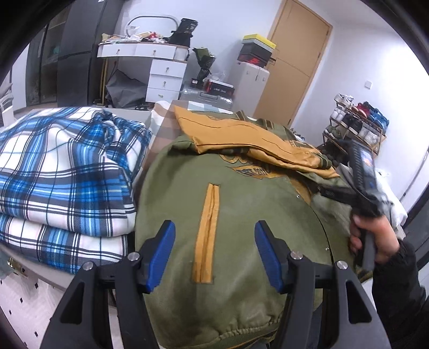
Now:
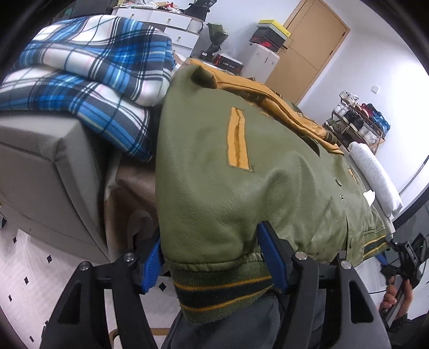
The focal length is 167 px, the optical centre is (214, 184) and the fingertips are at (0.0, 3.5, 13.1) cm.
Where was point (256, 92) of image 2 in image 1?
[239, 146]
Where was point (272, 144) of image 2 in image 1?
[243, 232]
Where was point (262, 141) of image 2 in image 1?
[232, 234]
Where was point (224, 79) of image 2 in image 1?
[205, 139]
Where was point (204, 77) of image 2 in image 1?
[182, 148]
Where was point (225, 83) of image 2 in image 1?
[206, 144]
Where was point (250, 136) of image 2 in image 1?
[221, 231]
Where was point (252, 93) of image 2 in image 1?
[235, 148]
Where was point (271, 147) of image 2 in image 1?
[242, 240]
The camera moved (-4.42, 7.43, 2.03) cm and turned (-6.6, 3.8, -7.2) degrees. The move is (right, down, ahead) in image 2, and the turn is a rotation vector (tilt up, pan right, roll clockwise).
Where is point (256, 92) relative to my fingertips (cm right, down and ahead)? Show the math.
Match in image 1: (239, 146)
Lens distortion: too large to triangulate
Depth ≈ 27.7 cm
Right of the camera ≈ 7.9 cm
Down from the camera ≈ -17.5 cm
From the fingertips = (right, down, depth) - fingertips = (7.9, -17.5, 27.7) - (0.0, 3.5, 13.1) = (7.9, -21.0, 14.6) cm
Between the fingers? no
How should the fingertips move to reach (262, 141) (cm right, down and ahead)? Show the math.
Match in image 1: (232, 234)
Lens distortion: small
Corrected for the turn = (232, 234) rotated by (6.6, -3.8, 7.2) degrees = (216, 215)
Shift in y = 215 - 141 = 74 px
Pixels from centre = 215 - 184 = 31 px
Depth = (focal length * move down - pixels from centre * move ahead) / shift = (167 * 7.43 - 31 * 2.03) / 74 = (1240.81 - 62.93) / 74 = 1177.88 / 74 = 15.9 cm
Right of the camera ≈ 4.7 cm
Down from the camera ≈ -4.2 cm
From the fingertips = (right, down, depth) - fingertips = (4.7, -4.2, 15.9) - (0.0, 3.5, 13.1) = (4.7, -7.7, 2.8) cm
Between the fingers? no
